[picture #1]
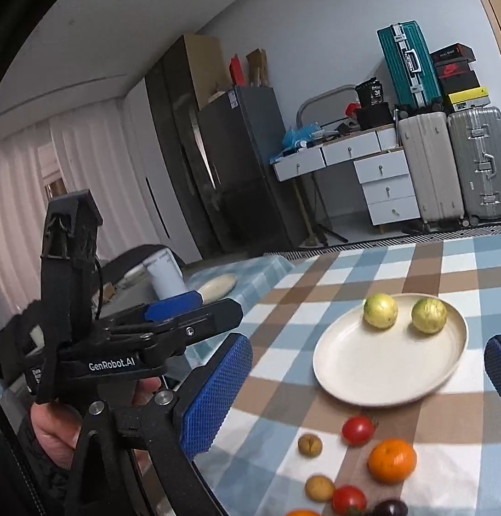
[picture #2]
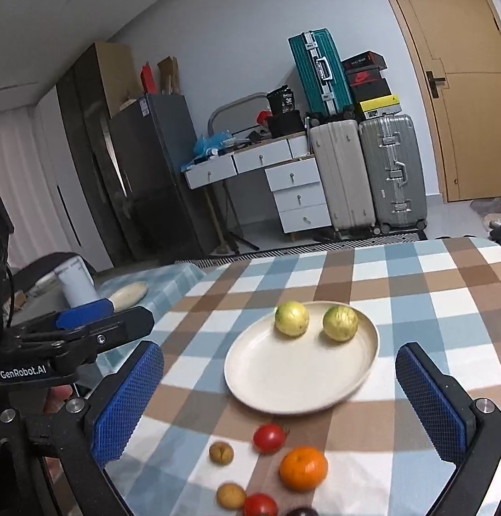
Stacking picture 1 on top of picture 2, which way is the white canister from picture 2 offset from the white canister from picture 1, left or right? Left.
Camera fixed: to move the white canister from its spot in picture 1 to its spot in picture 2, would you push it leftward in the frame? Yes.
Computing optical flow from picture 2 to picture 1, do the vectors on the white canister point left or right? Right.
